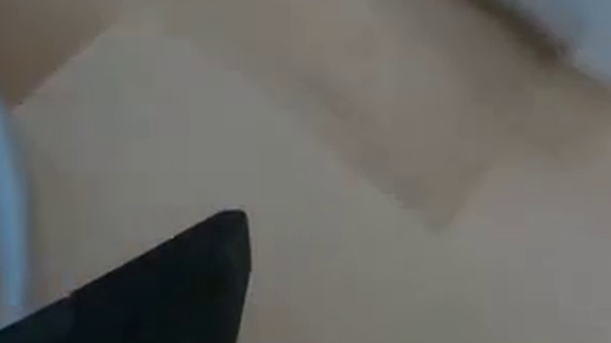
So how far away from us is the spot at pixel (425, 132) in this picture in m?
0.18
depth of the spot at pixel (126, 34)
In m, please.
0.17
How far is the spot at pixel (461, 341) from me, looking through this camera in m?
0.16
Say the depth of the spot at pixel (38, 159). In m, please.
0.16
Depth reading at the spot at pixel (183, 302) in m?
0.09
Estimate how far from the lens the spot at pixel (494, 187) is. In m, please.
0.17
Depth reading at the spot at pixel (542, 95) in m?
0.18
